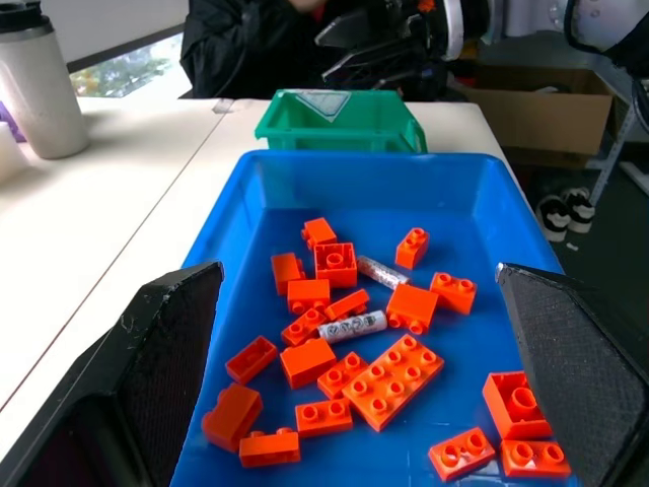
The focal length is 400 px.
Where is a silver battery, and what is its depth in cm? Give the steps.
Pixel: (368, 324)
Opposite edges: (320, 336), (385, 318)
Span in the image = √((385 − 320)² + (336 − 318)²) = 67 px
Actual span ≈ 4.4 cm
Distance from the camera = focal length × actual span ÷ span in the image = 400 × 4.4 ÷ 67 = 26.3 cm
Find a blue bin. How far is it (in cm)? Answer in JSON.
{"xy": [481, 238], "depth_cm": 33.8}
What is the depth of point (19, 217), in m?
0.397
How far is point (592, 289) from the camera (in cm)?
7.3
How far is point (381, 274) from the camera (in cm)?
29.6
